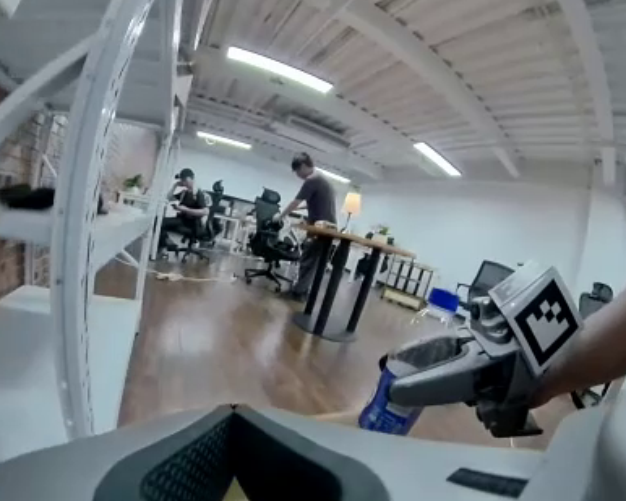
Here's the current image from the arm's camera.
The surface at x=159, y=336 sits 1.008 meters from the camera.
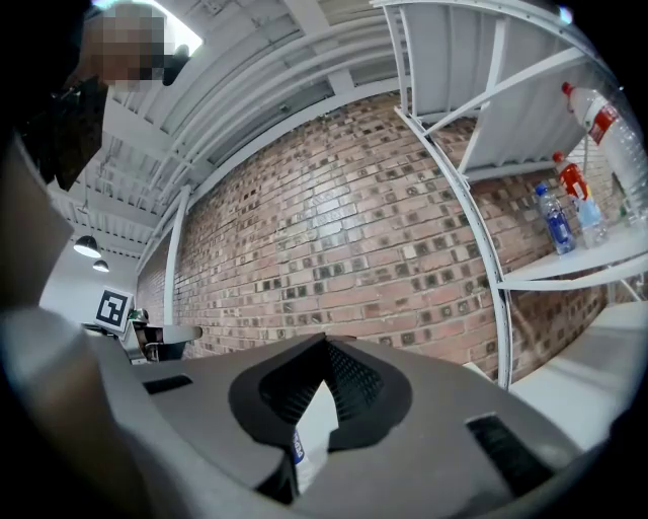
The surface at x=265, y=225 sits 0.849 meters from the camera.
